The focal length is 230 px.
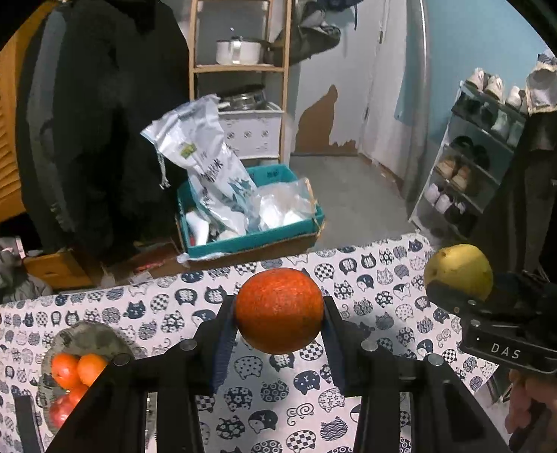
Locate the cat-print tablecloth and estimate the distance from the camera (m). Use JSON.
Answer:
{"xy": [316, 417], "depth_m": 0.239}

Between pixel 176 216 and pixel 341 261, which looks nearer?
pixel 341 261

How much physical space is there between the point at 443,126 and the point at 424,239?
42.03 inches

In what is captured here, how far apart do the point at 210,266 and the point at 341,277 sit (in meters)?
0.299

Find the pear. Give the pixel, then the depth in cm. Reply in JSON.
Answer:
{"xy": [458, 271], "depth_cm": 13.8}

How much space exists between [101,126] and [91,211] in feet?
0.647

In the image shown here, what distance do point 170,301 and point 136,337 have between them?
3.54 inches

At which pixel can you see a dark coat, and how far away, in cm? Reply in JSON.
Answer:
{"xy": [98, 118], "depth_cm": 33.6}

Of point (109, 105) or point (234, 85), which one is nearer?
point (109, 105)

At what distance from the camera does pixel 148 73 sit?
15.55 inches

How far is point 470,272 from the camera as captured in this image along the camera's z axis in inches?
5.34

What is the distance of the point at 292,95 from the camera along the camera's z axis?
3.154 feet

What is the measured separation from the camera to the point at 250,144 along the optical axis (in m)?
0.707

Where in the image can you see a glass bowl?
(86, 338)

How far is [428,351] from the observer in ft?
1.026

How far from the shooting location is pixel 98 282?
708 mm

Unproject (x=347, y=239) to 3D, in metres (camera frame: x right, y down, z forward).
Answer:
(0.334, 0.059, 1.084)

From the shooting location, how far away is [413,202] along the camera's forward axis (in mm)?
1382

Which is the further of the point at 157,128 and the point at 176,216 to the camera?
the point at 176,216

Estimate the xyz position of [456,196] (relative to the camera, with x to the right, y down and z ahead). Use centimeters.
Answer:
(89.4, -16.7, 90.0)

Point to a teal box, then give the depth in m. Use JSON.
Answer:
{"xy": [256, 236], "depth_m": 0.523}

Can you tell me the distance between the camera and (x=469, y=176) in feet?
2.587

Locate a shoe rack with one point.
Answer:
(474, 157)
